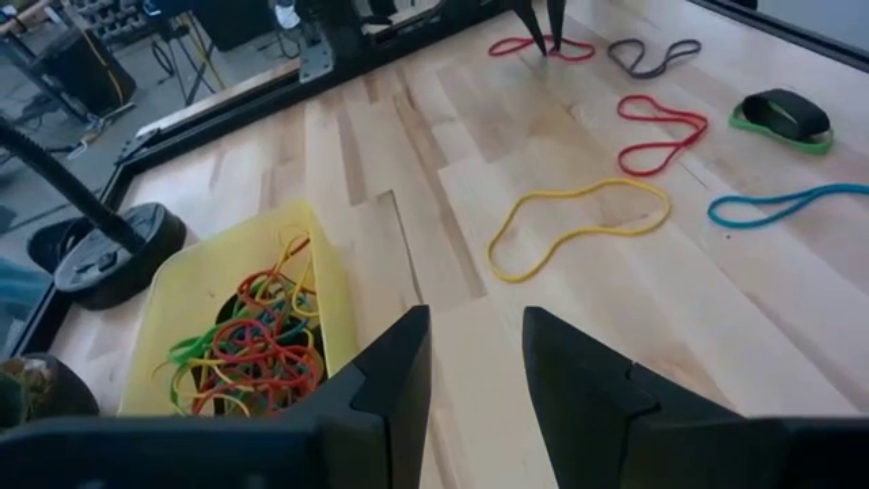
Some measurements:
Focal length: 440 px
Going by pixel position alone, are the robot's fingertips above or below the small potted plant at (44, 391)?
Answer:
above
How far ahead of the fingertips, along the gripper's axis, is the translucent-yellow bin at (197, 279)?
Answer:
215 millimeters
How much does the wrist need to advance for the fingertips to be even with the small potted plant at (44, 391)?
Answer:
136 millimeters
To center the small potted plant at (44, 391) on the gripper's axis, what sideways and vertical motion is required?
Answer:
267 millimeters to the left, 128 millimeters down
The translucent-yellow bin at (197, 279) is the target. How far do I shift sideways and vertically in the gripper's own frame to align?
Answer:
198 millimeters to the left, 83 millimeters down
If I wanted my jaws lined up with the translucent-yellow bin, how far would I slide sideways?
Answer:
198 millimeters to the left
